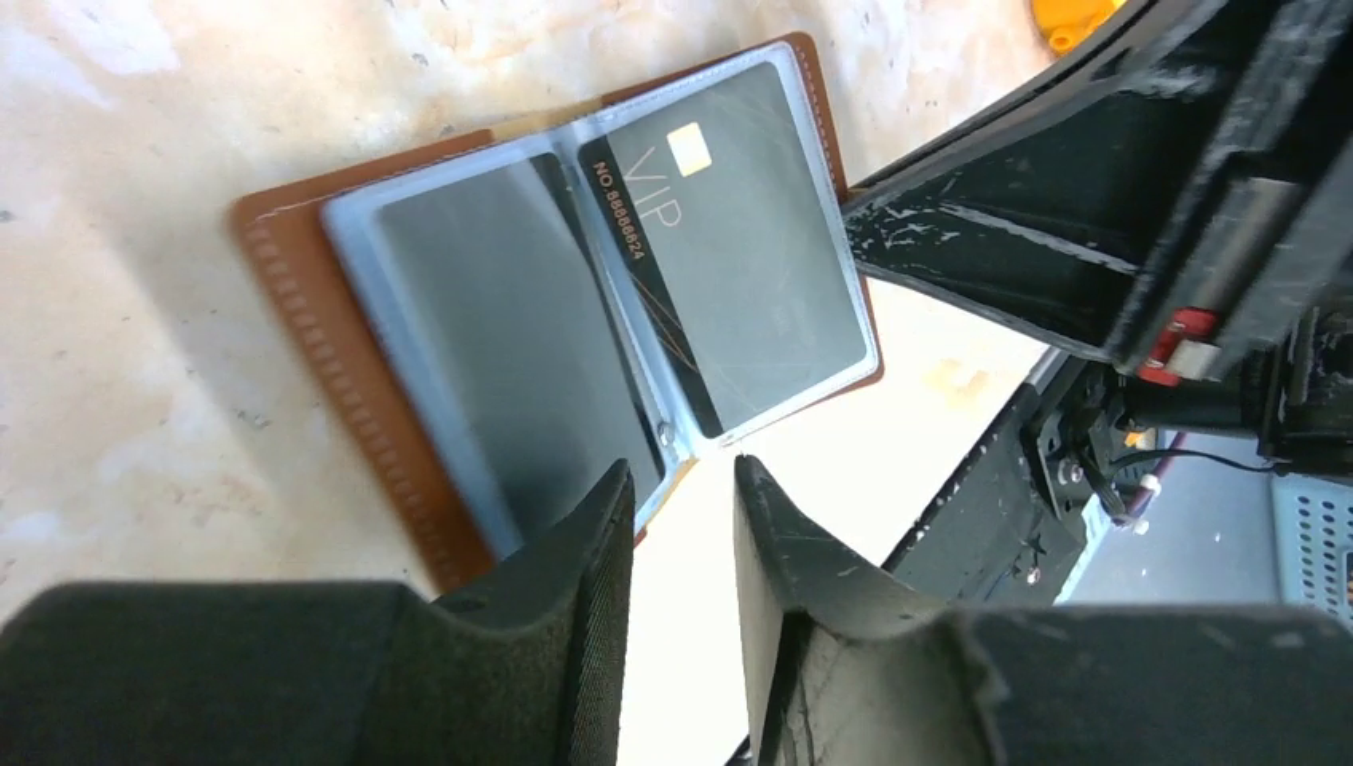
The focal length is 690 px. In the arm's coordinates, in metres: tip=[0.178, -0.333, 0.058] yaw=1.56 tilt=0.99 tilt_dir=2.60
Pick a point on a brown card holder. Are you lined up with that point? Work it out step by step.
Brown card holder: pixel (275, 216)
Going straight down, the gripper lands at: (623, 456)
Error right in the picture ≈ -0.073 m
Error up in the picture ≈ 0.052 m
Picture right, in the arm's axes = (cos(yaw), sin(yaw)) = (cos(1.56), sin(1.56)) = (0.011, 1.000)
Picture up, in the arm's axes = (-sin(yaw), cos(yaw)) = (-1.000, 0.011)
Move = error right * picture right + error up * picture up = -0.073 * (0.011, 1.000) + 0.052 * (-1.000, 0.011) = (-0.053, -0.072) m
Goal = tip + move = (0.178, -0.333) + (-0.053, -0.072) = (0.125, -0.405) m
Length of the move = sqrt((-0.053)^2 + (-0.072)^2) = 0.089 m
Lined up (within 0.02 m)? 0.089 >= 0.02, so no
